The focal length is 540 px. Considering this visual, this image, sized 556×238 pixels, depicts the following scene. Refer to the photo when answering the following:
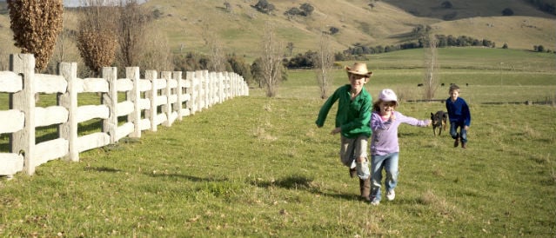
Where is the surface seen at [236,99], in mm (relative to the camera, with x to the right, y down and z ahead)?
(-2863, -1342, 37156)

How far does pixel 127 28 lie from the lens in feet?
131

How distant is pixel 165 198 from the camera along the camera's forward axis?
24.8 feet

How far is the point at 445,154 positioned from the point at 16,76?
1062 cm

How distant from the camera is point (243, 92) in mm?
52594

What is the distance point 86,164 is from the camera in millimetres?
10156

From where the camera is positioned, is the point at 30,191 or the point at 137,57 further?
the point at 137,57

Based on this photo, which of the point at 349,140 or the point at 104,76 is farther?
the point at 104,76

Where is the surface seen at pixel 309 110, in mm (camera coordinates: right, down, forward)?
(1570, -414, 27172)

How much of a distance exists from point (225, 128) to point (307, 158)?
5859 mm

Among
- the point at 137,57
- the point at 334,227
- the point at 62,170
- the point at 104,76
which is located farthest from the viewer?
the point at 137,57

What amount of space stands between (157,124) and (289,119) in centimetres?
717

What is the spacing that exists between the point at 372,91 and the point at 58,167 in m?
67.2

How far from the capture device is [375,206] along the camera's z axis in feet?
25.7

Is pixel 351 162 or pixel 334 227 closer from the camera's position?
pixel 334 227

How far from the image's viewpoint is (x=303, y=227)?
21.2 feet

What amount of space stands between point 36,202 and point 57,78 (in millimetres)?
3552

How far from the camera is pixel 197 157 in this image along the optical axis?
39.1ft

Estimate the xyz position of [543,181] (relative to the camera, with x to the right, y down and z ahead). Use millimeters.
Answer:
(5620, 1317, 11477)

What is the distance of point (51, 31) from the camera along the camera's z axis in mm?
27766

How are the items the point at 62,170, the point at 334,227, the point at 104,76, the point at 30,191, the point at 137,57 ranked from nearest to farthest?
the point at 334,227
the point at 30,191
the point at 62,170
the point at 104,76
the point at 137,57

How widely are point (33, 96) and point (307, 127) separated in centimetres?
1190

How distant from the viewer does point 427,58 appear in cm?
5366
